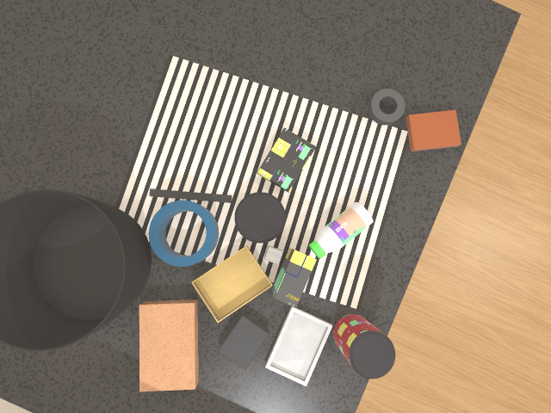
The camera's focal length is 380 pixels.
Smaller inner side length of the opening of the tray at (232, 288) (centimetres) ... 7.6 centimeters
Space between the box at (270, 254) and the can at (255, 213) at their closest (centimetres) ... 0.6 centimeters
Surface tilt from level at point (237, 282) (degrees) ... 0 degrees
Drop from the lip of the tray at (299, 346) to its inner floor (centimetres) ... 0.8 centimeters
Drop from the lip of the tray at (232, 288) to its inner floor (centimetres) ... 2.0 centimeters
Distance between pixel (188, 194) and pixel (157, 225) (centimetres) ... 8.2 centimeters
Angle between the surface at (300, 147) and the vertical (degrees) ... 90 degrees
